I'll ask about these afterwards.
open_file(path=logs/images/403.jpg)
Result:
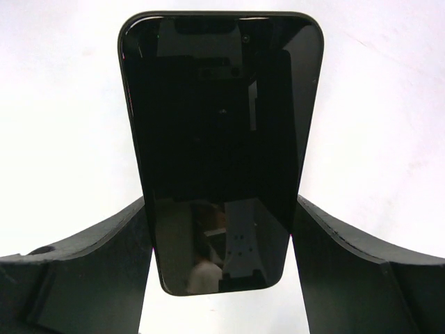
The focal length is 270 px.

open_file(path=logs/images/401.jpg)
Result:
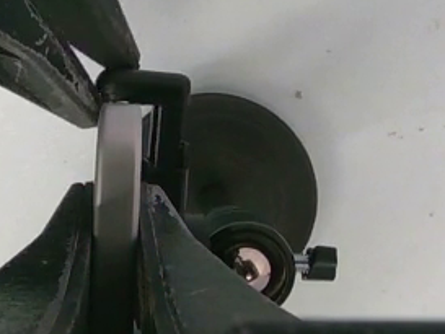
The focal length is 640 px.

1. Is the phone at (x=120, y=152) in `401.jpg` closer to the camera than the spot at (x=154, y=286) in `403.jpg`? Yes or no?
Yes.
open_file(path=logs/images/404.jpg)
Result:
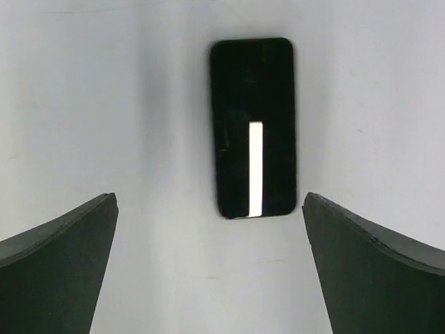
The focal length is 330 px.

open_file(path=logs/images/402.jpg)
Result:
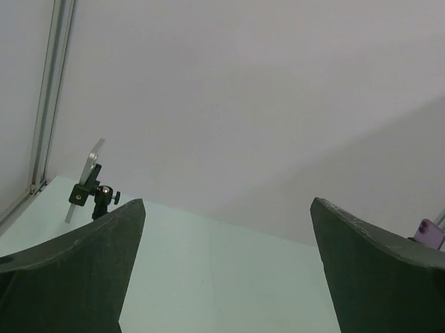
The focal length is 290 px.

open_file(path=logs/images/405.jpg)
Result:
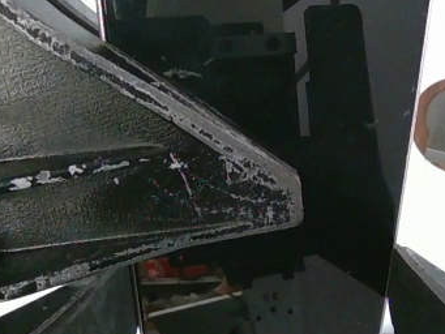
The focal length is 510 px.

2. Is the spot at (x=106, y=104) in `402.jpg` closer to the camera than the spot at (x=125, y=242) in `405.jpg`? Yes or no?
No.
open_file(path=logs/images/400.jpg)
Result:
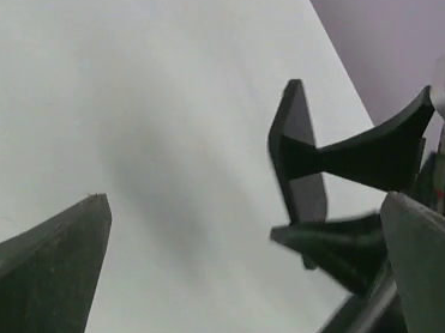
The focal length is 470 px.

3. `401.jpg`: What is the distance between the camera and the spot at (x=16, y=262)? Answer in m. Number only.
0.094
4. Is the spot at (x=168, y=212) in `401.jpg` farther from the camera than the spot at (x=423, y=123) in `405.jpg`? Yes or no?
No.
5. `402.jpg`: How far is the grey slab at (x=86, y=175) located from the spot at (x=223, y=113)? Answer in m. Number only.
0.369
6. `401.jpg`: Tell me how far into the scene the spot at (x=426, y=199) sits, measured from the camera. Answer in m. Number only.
0.379
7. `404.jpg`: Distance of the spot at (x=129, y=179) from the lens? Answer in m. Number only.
0.275
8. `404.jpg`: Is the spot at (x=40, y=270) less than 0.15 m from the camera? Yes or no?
Yes.
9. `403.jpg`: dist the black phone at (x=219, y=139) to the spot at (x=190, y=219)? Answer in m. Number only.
0.042
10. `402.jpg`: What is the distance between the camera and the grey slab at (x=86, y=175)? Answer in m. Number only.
0.458
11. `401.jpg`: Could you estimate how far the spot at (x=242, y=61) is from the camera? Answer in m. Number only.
0.357
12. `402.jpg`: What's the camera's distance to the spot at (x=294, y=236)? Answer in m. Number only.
0.915
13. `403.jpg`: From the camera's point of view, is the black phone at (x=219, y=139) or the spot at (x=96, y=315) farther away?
black phone at (x=219, y=139)
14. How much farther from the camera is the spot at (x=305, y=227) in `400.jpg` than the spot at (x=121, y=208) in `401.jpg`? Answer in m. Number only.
0.214
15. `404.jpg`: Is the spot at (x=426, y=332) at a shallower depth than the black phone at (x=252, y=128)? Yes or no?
Yes.
